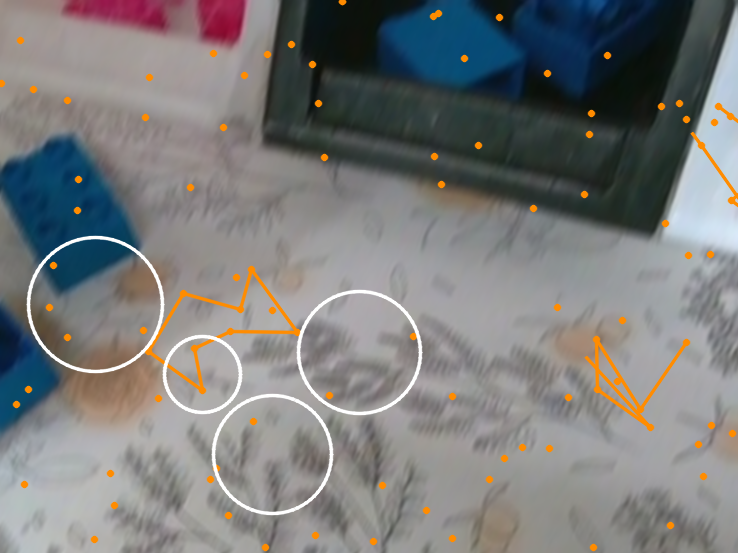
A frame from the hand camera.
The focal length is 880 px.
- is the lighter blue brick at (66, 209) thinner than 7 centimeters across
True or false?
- true
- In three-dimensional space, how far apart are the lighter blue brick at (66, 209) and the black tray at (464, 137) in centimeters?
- 12.8 centimeters
